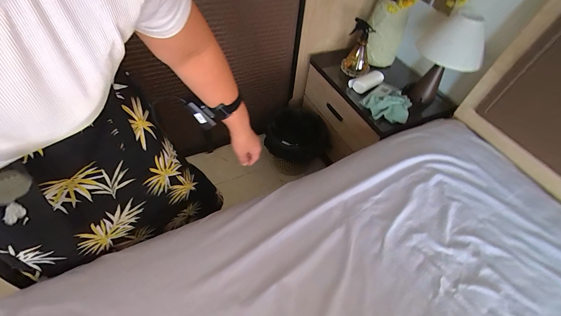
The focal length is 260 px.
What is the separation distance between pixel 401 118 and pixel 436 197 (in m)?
0.33

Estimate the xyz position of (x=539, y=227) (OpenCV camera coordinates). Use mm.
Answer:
(660, 177, 665)

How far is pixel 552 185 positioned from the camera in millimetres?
757

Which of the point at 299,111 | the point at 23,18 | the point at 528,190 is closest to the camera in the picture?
the point at 23,18

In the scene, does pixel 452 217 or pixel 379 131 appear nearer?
pixel 452 217

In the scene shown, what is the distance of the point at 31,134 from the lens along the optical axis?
0.24 m

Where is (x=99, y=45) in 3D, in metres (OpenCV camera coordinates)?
(-0.156, -0.098, 0.228)

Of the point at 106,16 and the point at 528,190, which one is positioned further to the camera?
the point at 528,190

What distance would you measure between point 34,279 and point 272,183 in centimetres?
92.4

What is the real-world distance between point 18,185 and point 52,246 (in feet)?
1.28

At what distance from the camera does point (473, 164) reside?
2.546 feet

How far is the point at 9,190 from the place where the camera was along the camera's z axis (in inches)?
9.24

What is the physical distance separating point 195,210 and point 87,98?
68.6cm

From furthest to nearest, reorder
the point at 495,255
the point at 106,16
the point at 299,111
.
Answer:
the point at 299,111 > the point at 495,255 > the point at 106,16

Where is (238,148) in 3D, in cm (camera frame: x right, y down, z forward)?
(-9.3, -2.0, 58.4)

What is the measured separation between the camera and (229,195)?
1354 mm

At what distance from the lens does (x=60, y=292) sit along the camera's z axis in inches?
20.72

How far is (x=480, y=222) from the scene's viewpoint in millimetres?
679

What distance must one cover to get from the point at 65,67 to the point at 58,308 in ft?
1.73

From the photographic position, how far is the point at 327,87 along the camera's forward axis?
113.8 cm

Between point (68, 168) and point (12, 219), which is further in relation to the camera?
point (68, 168)

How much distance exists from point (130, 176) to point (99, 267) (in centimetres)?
20.5

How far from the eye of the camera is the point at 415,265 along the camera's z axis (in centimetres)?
60.8
